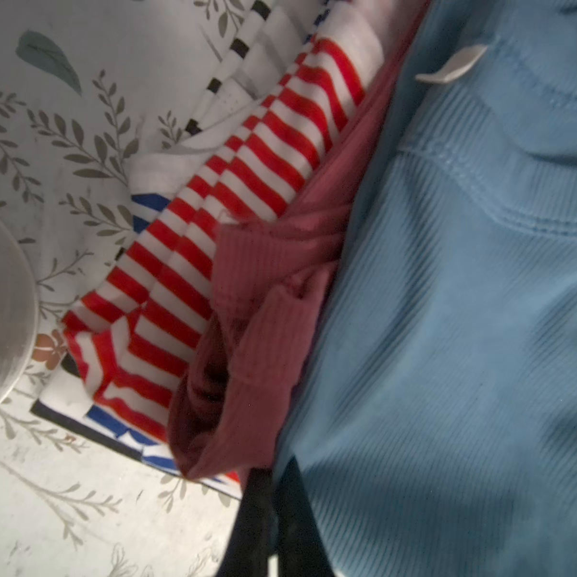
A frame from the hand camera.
How much reach is still needed along the approach axis to get level with the pink garment located at <306, 243>? -> 0.9 inches
For the pink garment located at <306, 243>, give the up-or-down offset from the gripper's boresight in the wrist image. -> 2.3 inches up
Could you work out how far sideways the hand has to go to line up with the pink garment located at <306, 243>? -> 0.4 inches to the right
